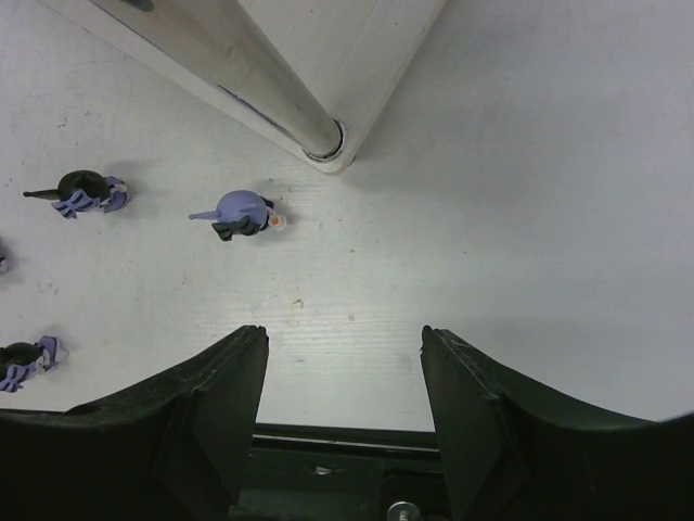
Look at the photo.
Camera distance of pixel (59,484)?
4.7 cm

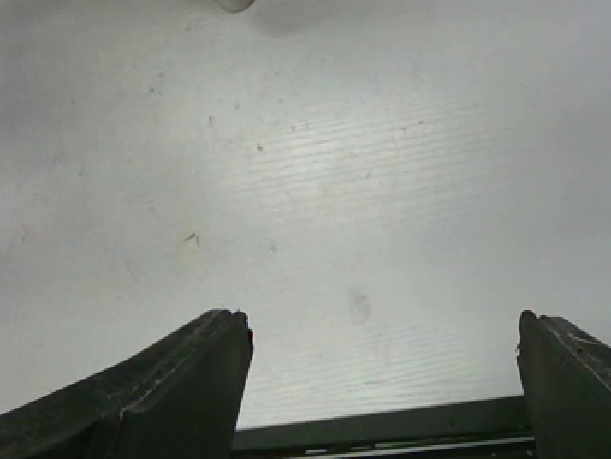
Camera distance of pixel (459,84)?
33.6 cm

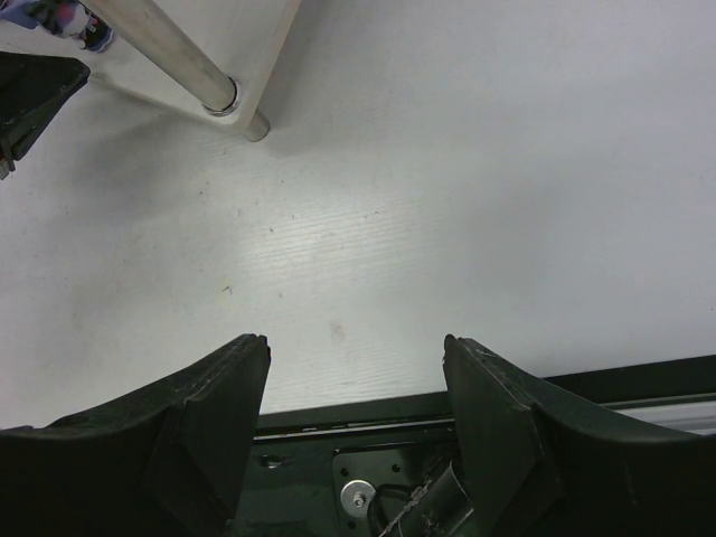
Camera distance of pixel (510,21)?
33.6 cm

